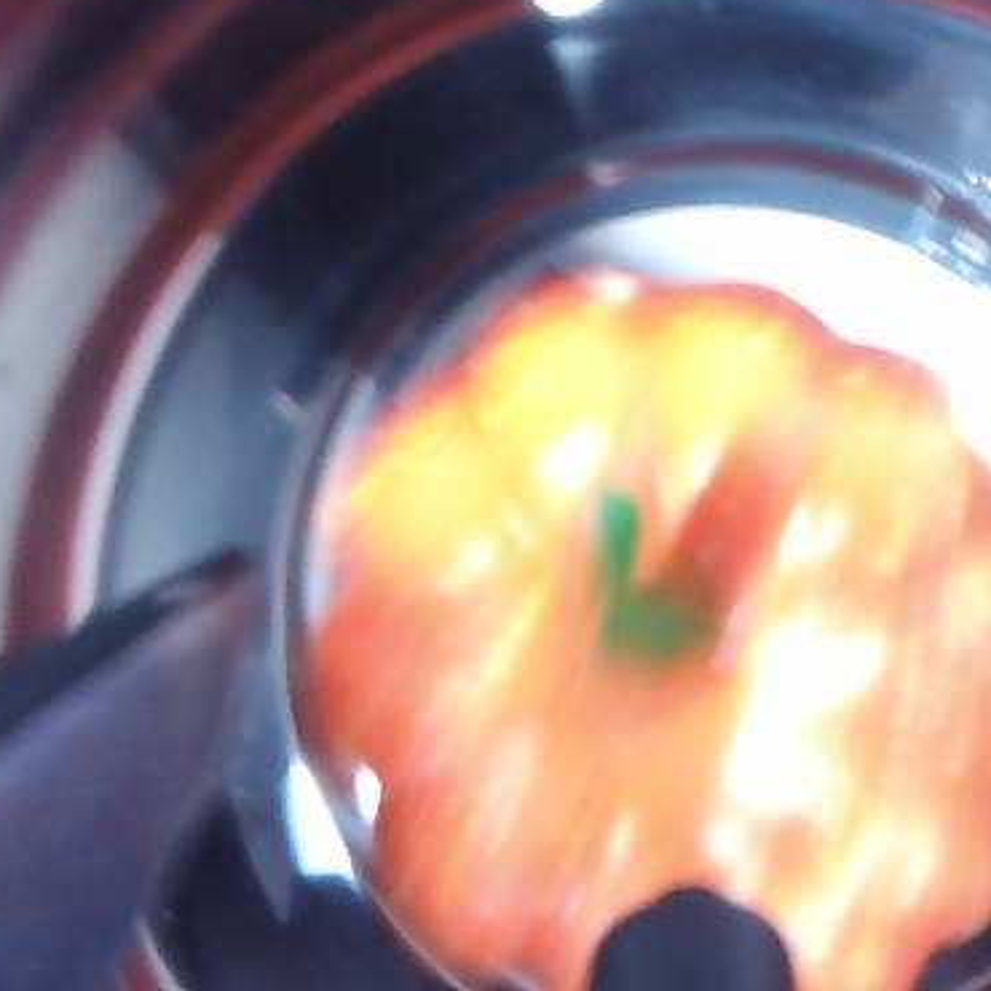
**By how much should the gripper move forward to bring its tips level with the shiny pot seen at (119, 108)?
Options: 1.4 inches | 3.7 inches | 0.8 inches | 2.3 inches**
2.3 inches

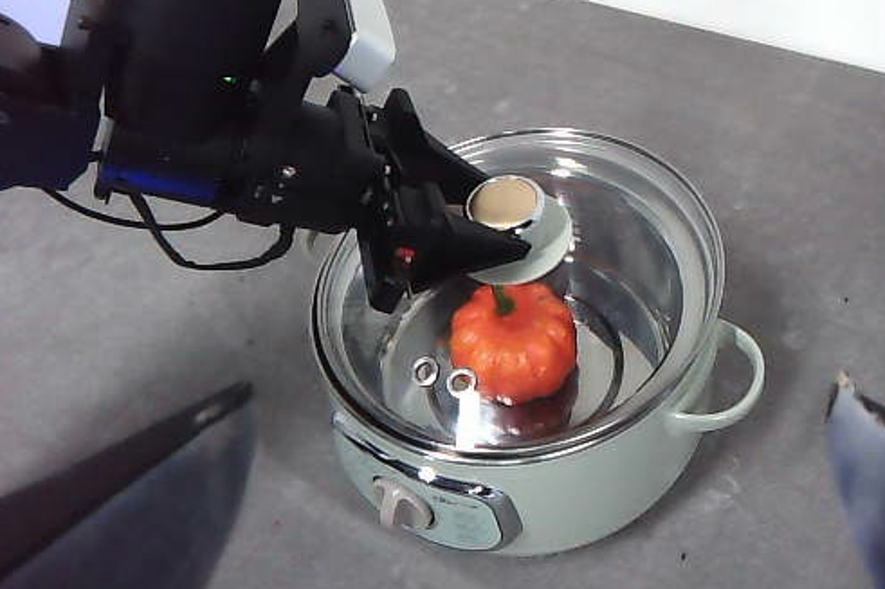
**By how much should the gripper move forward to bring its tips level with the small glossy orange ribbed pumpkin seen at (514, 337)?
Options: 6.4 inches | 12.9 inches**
12.9 inches

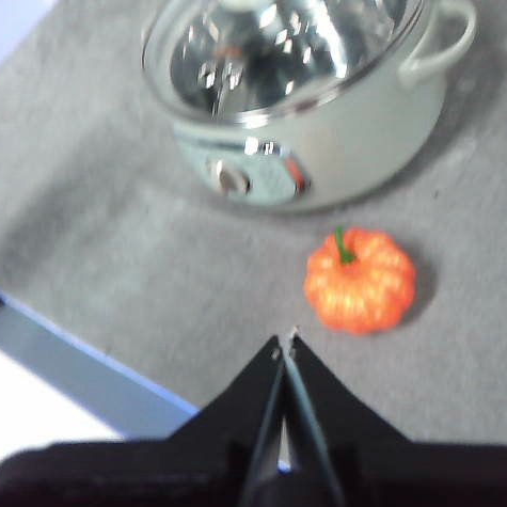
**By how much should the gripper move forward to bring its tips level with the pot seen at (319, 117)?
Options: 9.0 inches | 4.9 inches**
9.0 inches

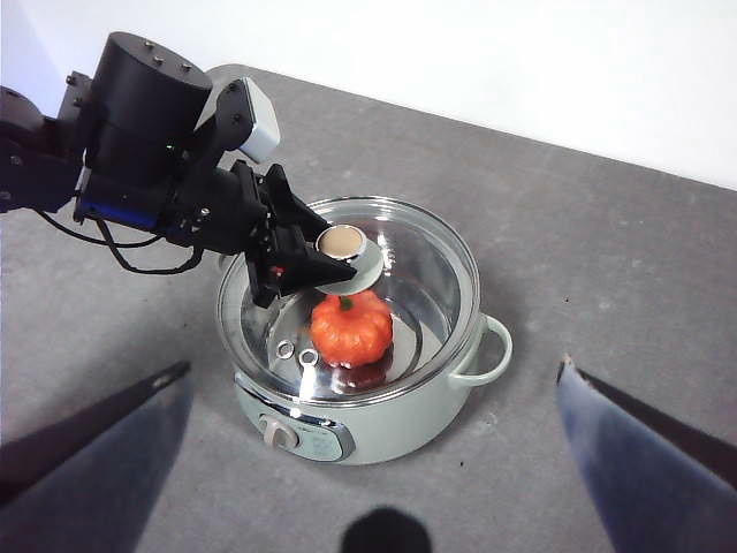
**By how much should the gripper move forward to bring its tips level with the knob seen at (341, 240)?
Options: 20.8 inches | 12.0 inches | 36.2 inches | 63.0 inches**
12.0 inches

